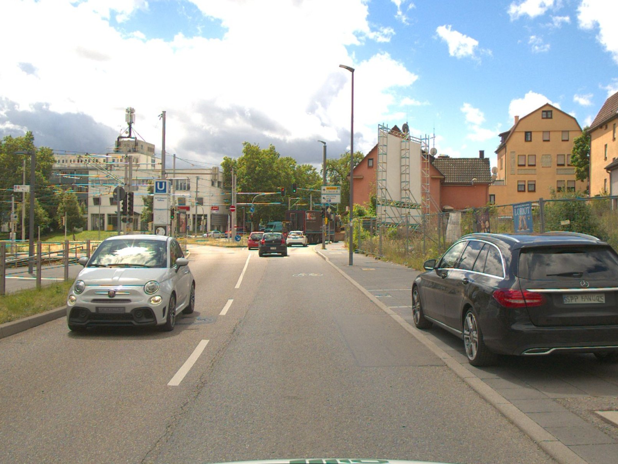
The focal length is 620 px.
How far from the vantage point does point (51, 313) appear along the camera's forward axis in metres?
11.5

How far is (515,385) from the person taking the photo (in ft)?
20.3

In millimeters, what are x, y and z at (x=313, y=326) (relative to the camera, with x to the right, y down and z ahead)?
(75, 1531, 10602)

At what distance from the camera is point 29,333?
32.5ft

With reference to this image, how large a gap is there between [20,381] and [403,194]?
118 ft

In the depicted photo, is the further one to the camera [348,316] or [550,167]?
[550,167]

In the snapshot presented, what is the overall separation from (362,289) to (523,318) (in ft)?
35.2

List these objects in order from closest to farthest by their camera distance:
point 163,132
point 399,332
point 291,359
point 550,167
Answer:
1. point 291,359
2. point 399,332
3. point 163,132
4. point 550,167

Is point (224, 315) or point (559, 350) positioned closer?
point (559, 350)

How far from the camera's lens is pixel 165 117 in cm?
4746

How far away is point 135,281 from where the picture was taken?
9897 millimetres

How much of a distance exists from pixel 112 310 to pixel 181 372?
3.10 meters

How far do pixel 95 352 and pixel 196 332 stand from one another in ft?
6.56

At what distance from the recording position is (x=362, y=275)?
2241cm

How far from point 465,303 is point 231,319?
5.38 meters

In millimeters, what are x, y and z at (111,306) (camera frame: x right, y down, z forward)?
(-3070, 1098, 9672)

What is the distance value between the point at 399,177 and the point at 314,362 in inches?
1338

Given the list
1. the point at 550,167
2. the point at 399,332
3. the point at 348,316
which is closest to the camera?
the point at 399,332

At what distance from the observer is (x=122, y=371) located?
6993 millimetres

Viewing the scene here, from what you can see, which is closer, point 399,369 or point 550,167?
point 399,369

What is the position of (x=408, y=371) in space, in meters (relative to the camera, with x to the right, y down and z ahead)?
(1.10, 1.48, 6.95)

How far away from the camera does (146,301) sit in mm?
9736

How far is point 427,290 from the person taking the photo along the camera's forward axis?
30.9 feet
